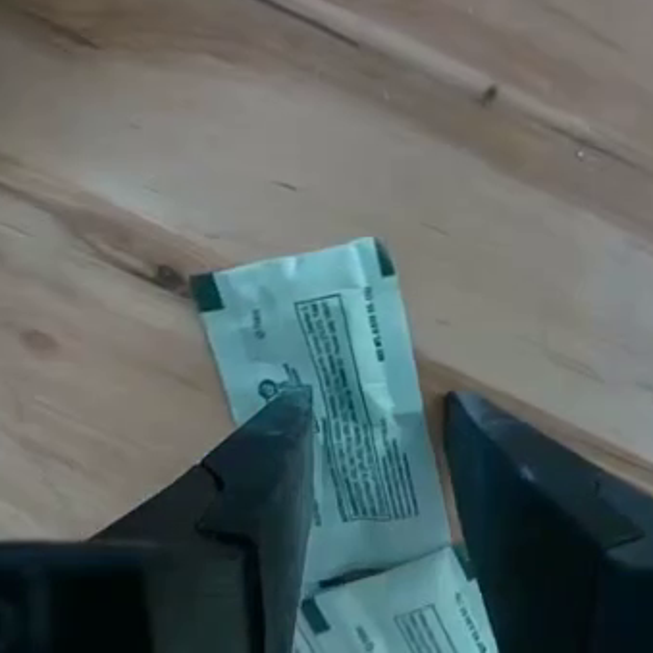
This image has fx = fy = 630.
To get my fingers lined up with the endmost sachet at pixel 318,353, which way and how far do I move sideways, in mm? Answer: left 12
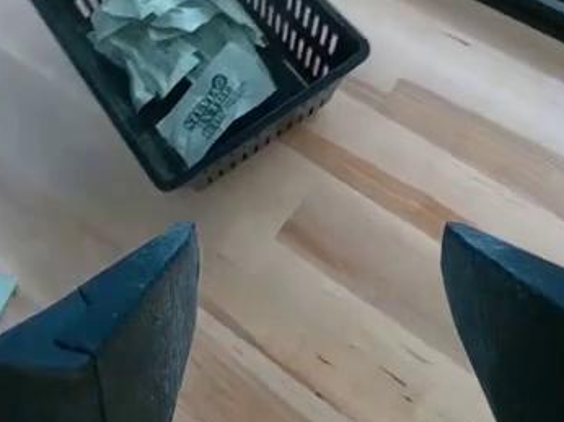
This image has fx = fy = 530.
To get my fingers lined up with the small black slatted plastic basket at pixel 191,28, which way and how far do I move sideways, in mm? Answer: left 56
